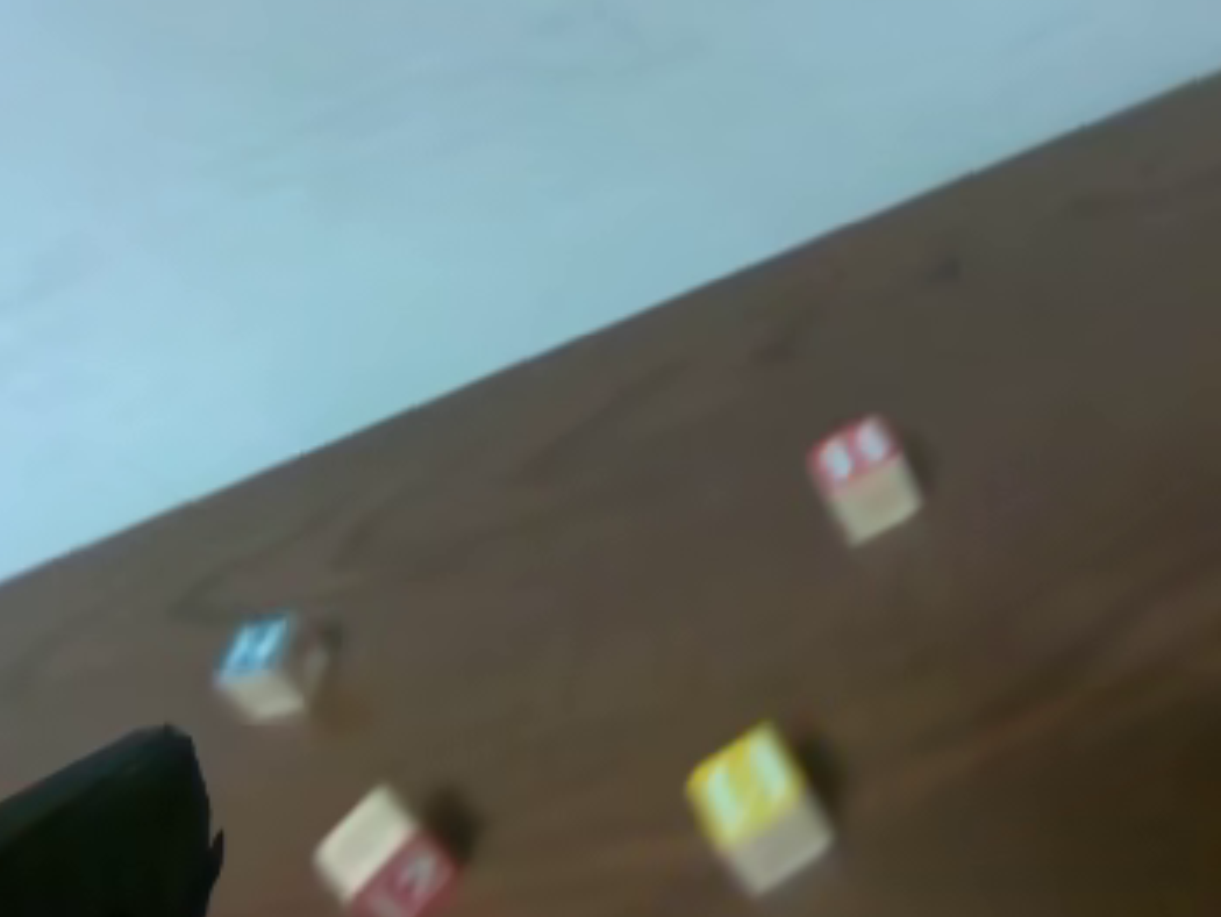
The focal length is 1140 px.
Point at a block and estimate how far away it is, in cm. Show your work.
Position in the image: (755, 803)
Edges: (721, 750), (797, 871)
Size in pixels = √((797 - 721)² + (871 - 750)²) = 143 px
Actual size ≈ 4.4 cm
Depth = focal length · actual size / size in pixels = 1140 · 4.4 / 143 = 35.1 cm
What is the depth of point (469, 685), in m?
0.47
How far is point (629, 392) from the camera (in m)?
0.58
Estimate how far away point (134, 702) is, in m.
0.54
